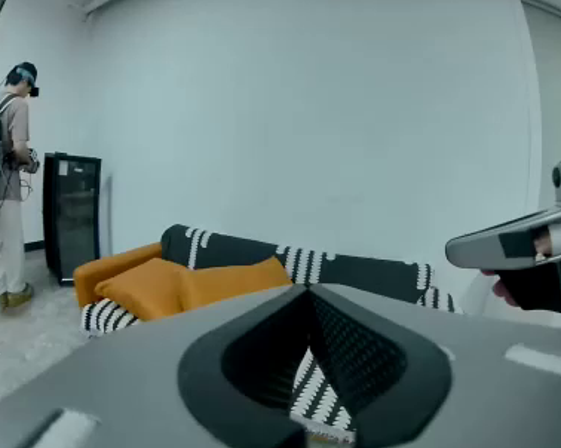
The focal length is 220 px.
Query: what is distance of the point at (454, 208) to the camera
Result: approx. 0.9 metres
Query: How much distance separates the camera from the point at (330, 45)?
Result: approx. 1.0 metres
Query: If I'm looking through this camera, how far away is the point at (199, 208)?
Result: approx. 1.4 metres
Query: Give me the range from the camera to the point at (232, 211).
Result: approx. 1.3 metres
